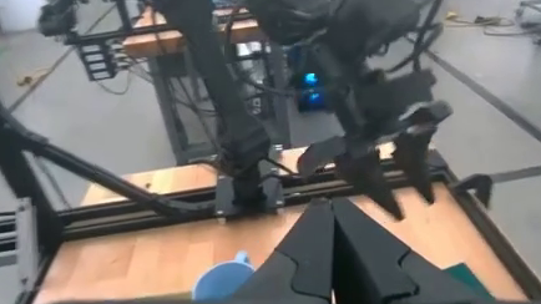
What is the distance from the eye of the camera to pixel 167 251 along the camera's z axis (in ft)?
2.296

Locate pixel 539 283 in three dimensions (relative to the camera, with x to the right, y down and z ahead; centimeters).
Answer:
(36.6, 17.9, 52.3)

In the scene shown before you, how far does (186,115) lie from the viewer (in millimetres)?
2315

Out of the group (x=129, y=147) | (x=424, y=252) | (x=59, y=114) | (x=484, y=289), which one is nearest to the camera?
(x=484, y=289)

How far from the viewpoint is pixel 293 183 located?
0.784m

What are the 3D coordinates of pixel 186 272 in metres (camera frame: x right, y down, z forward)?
(-0.134, 0.193, 0.652)

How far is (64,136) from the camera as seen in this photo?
9.897 ft

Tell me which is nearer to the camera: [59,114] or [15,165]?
[15,165]

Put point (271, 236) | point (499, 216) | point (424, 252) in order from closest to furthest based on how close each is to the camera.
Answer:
1. point (424, 252)
2. point (271, 236)
3. point (499, 216)

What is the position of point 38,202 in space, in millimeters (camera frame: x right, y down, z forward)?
(-400, 87, 713)

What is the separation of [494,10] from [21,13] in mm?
5927

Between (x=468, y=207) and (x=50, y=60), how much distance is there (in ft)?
16.556

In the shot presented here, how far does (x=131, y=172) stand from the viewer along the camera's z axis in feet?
8.100

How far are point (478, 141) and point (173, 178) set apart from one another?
204.6 cm

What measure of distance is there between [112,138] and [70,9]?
1.139 metres

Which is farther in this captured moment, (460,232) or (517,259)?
(460,232)

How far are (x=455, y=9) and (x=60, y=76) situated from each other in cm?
427.1

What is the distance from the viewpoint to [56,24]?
169.9cm

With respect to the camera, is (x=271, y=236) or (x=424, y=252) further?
(x=271, y=236)

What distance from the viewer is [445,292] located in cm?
5.9

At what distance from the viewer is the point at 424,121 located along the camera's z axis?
424 millimetres

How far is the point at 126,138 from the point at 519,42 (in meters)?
3.401

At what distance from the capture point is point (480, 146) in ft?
7.446
